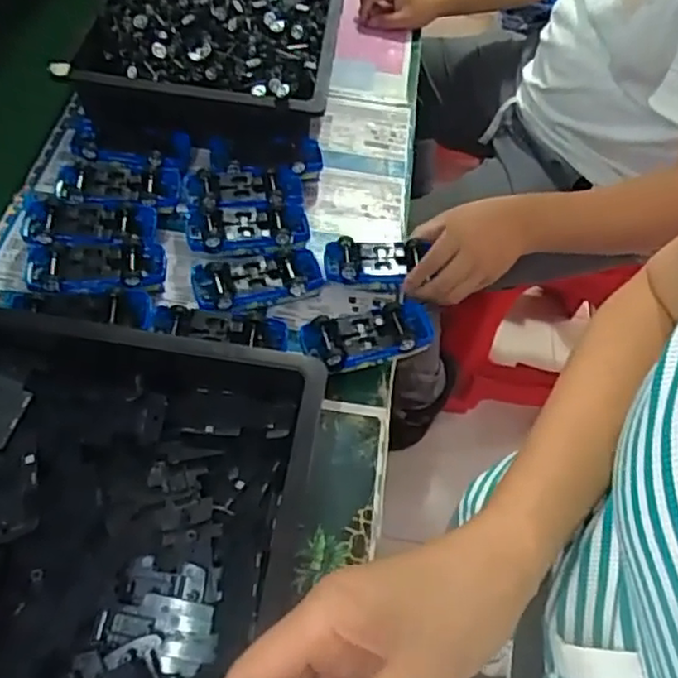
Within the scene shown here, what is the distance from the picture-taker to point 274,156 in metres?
0.823

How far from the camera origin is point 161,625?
506 millimetres

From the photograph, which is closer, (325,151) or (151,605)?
(151,605)

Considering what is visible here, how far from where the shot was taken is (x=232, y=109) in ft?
2.473

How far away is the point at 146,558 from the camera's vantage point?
20.66 inches

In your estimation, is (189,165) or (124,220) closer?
(124,220)

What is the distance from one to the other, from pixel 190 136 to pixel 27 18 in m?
0.450

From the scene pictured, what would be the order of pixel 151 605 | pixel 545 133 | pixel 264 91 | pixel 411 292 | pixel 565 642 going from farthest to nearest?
pixel 545 133 → pixel 264 91 → pixel 411 292 → pixel 151 605 → pixel 565 642

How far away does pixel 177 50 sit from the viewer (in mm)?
786

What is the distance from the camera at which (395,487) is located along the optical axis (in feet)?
4.382

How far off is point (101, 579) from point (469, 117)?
967mm

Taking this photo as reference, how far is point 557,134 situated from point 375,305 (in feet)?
1.331

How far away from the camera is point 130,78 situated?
0.765m

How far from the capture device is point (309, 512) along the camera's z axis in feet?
1.960

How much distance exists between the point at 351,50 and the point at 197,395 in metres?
0.632

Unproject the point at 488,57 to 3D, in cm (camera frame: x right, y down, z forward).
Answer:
(26.2, -49.5, 112.4)

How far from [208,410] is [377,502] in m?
0.171

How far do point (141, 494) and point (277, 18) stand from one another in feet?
1.976

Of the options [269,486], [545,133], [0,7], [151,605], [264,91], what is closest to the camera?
[151,605]

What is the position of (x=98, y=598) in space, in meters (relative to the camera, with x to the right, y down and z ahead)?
(-0.170, 0.183, 0.491)

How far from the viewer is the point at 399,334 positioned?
65.1cm

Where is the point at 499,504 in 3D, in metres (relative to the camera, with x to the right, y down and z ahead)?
(0.070, 0.071, 0.290)
